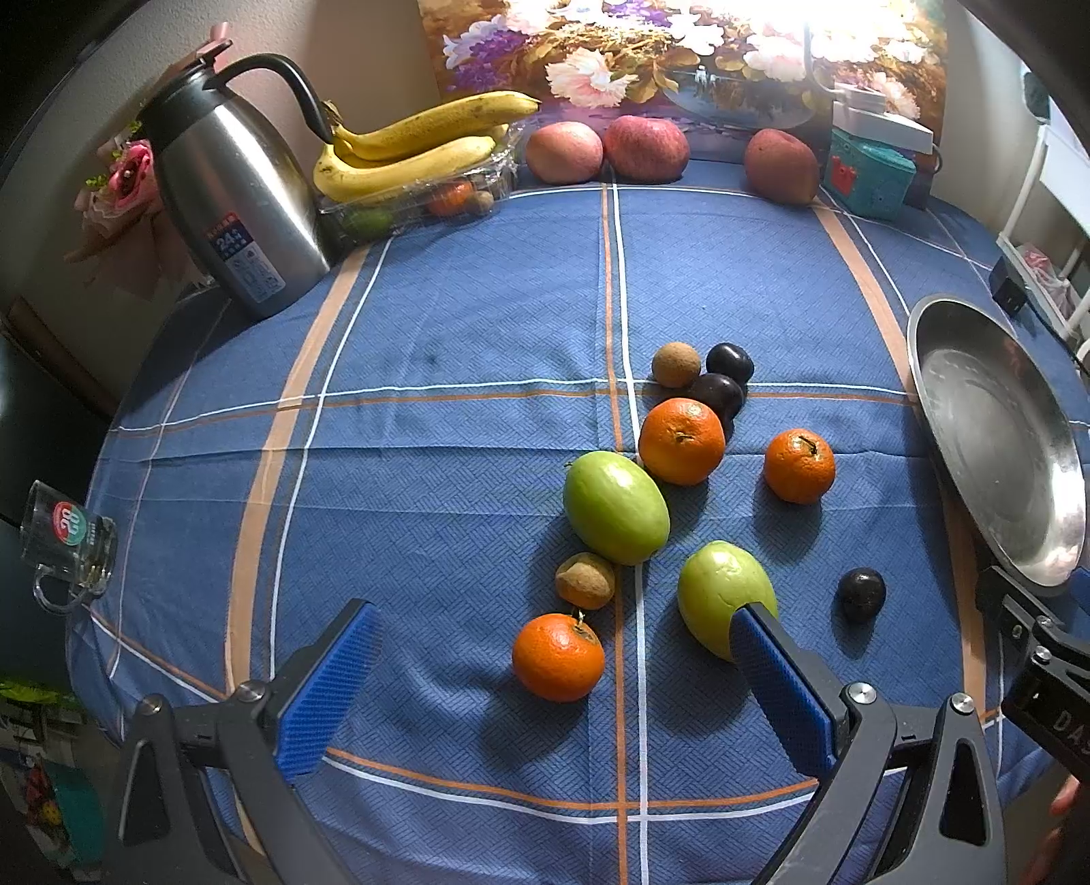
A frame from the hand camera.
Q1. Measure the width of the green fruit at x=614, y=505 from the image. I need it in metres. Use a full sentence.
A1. The width across the green fruit at x=614, y=505 works out to 0.049 m.

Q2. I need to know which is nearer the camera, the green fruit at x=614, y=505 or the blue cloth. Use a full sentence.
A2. Between the blue cloth and the green fruit at x=614, y=505, the nearer to the camera turns out to be the green fruit.

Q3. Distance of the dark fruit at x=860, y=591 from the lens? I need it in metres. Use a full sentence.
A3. The depth of the dark fruit at x=860, y=591 is 0.147 m.

